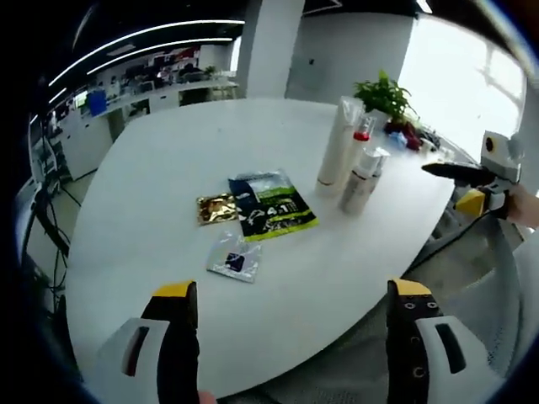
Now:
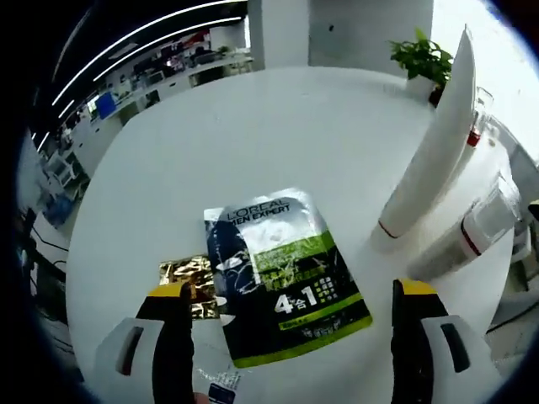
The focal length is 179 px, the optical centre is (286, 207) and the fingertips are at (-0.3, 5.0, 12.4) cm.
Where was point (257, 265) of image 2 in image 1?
[258, 196]
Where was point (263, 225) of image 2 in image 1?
[260, 182]
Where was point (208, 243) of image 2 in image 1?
[231, 188]
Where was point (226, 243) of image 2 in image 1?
[241, 188]
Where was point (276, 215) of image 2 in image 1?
[266, 178]
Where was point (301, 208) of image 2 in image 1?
[279, 176]
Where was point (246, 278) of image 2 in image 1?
[252, 201]
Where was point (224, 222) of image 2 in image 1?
[239, 180]
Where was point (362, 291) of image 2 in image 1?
[311, 208]
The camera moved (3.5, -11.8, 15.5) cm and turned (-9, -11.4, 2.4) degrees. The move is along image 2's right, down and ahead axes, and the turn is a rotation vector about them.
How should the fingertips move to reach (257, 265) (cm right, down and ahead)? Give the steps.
Match in image 1: (258, 196)
Lens distortion: small
With the camera's turn undone = (258, 196) rotated by (9, 11.4, -2.4) degrees = (293, 168)
Parallax in y = 168 - 265 = -97 px
Pixels from centre = 168 - 207 = -39 px
Depth = (focal length × move down - pixels from centre × move ahead) / parallax = (179 × (-11.8) - (-39) × 15.5) / (-97) = (-2112.2 - (-604.5)) / (-97) = -1507.7 / (-97) = 15.5 cm
Right of the camera ≈ -2.7 cm
Down from the camera ≈ 5.3 cm
From the fingertips = (right, down, depth) - fingertips = (-2.7, 5.3, 15.5) - (-0.3, 5.0, 12.4) = (-2.4, 0.3, 3.1) cm
Between the fingers? no
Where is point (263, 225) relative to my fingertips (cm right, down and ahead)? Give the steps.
Match in image 1: (260, 182)
Lens distortion: small
With the camera's turn undone = (260, 182) rotated by (9, 11.4, -2.4) degrees = (294, 153)
Parallax in y = 153 - 225 = -72 px
Pixels from centre = 153 - 207 = -54 px
Depth = (focal length × move down - pixels from centre × move ahead) / parallax = (179 × (-11.8) - (-54) × 15.5) / (-72) = (-2112.2 - (-837)) / (-72) = -1275.2 / (-72) = 17.7 cm
Right of the camera ≈ -2.4 cm
Down from the camera ≈ 1.9 cm
From the fingertips = (right, down, depth) - fingertips = (-2.4, 1.9, 17.7) - (-0.3, 5.0, 12.4) = (-2.1, -3.1, 5.3) cm
Between the fingers? no
